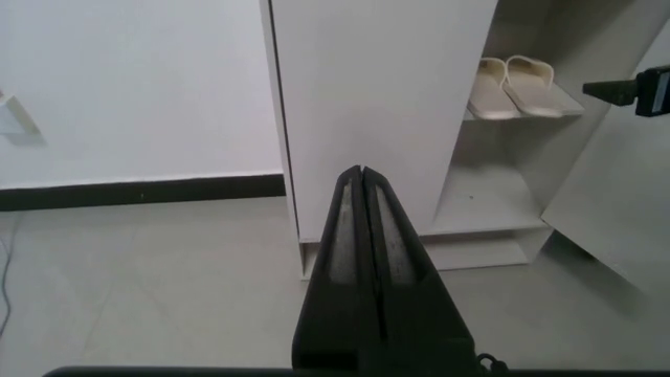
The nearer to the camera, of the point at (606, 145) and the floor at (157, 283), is the point at (606, 145).
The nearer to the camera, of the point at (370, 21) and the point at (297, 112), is the point at (370, 21).
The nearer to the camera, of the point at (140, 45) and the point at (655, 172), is the point at (655, 172).
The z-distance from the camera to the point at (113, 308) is 23 inches.
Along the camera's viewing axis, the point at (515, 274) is 25 inches out.
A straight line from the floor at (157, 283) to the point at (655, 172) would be 30 inches long.
